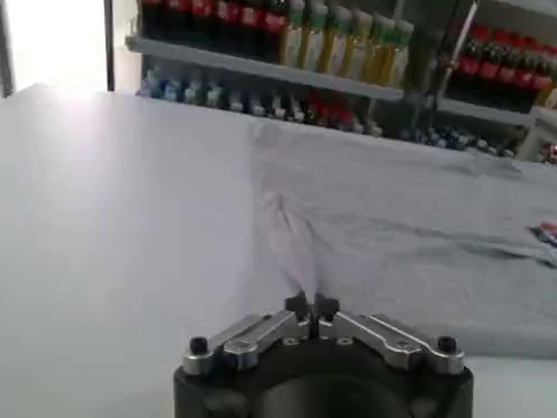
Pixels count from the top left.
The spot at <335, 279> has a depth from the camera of 24.4 cm.
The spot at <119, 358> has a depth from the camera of 17.9 cm.
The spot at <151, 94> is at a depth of 122.6 cm.
